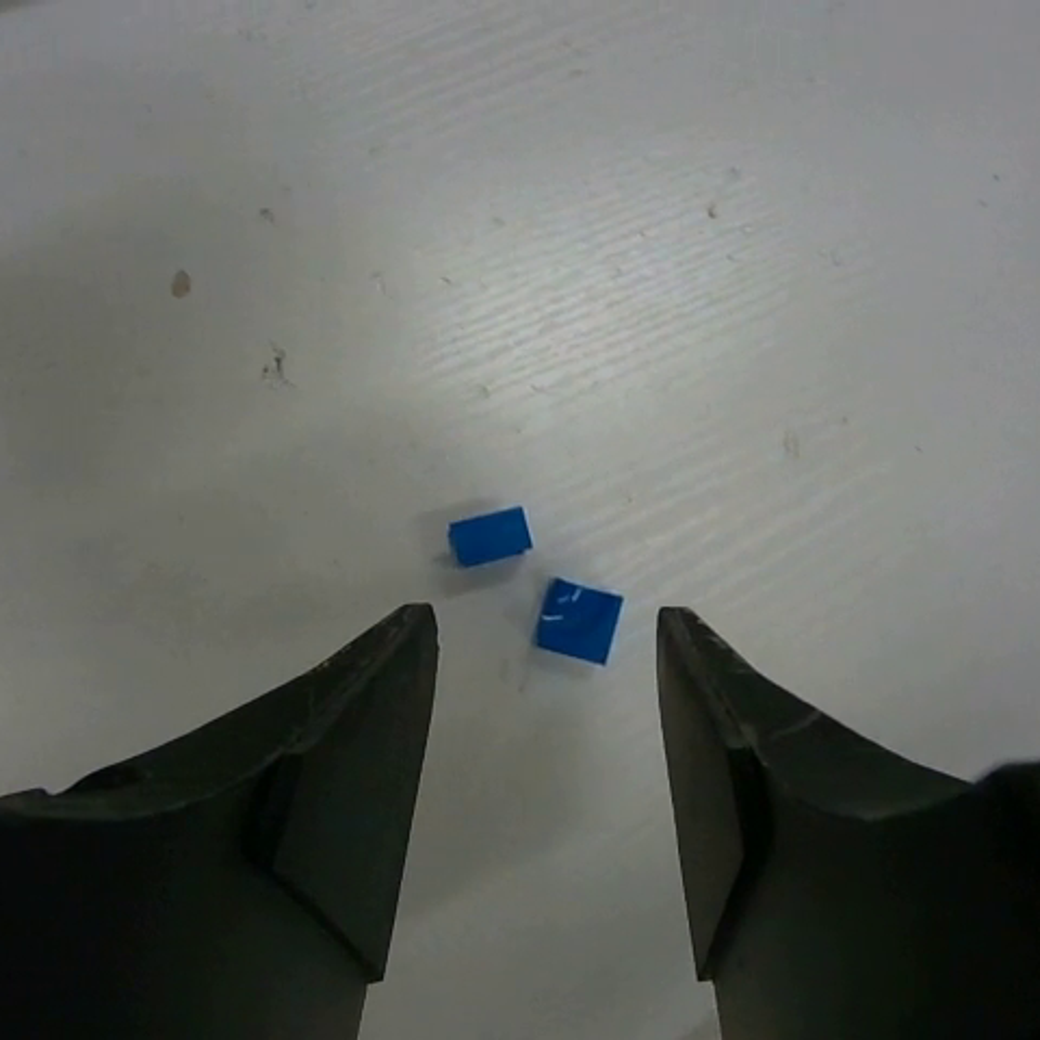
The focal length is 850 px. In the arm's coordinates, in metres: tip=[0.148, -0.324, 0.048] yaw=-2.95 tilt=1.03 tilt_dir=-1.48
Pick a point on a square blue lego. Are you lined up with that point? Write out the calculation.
Square blue lego: pixel (577, 618)
Going straight down, the gripper lands at: (534, 629)
Offset right in the image ≈ 0.010 m
Offset up in the image ≈ 0.002 m
Image right, in the arm's axes = (cos(yaw), sin(yaw)) = (cos(-2.95), sin(-2.95)) = (-0.982, -0.190)
Image up, in the arm's axes = (-sin(yaw), cos(yaw)) = (0.190, -0.982)
Move = offset right · image right + offset up · image up = 0.010 · (-0.982, -0.190) + 0.002 · (0.190, -0.982) = (-0.009, -0.004) m
Goal = tip + move = (0.148, -0.324) + (-0.009, -0.004) = (0.139, -0.328) m
Length of the move = √((-0.009)² + (-0.004)²) = 0.010 m
Lined up (within 0.02 m)? 0.010 < 0.02, so yes
